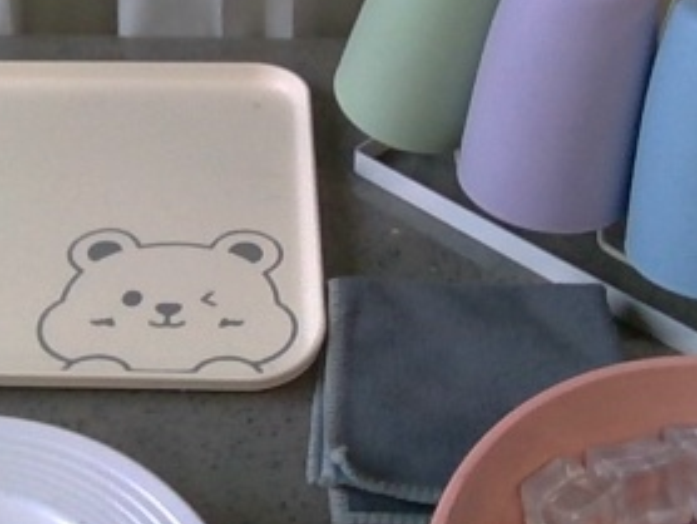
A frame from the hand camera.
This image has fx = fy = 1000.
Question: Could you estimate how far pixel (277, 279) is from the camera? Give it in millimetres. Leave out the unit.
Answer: 472

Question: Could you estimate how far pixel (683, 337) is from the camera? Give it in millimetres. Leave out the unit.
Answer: 446

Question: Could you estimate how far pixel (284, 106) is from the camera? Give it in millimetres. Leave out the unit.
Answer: 603

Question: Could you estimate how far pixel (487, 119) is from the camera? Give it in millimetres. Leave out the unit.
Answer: 419

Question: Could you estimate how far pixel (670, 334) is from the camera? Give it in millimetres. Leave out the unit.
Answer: 449

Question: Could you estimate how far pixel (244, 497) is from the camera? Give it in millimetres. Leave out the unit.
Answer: 377

